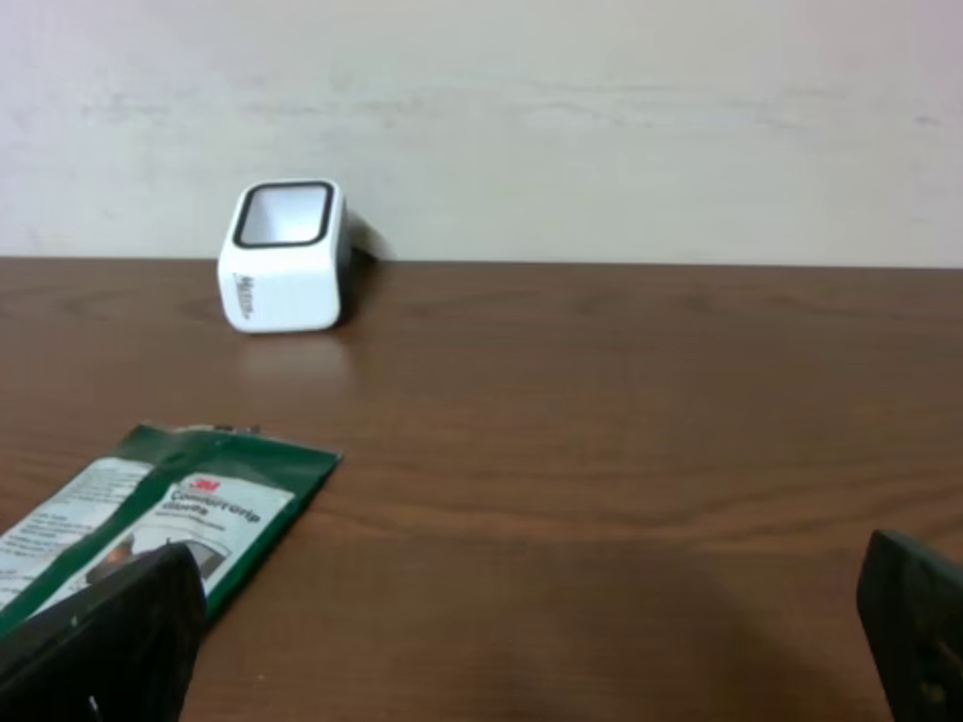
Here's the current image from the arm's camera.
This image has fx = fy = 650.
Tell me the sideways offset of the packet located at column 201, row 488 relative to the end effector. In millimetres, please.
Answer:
164 millimetres to the left, approximately.
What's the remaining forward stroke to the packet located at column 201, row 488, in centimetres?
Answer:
20.0 centimetres or so.
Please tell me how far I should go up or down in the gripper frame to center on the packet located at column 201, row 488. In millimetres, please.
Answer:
Shift 127 millimetres down.
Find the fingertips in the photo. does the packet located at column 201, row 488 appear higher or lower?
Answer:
In the photo, the packet located at column 201, row 488 appears higher than the fingertips.
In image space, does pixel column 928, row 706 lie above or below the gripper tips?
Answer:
Pixel column 928, row 706 appears below the gripper tips in the image.
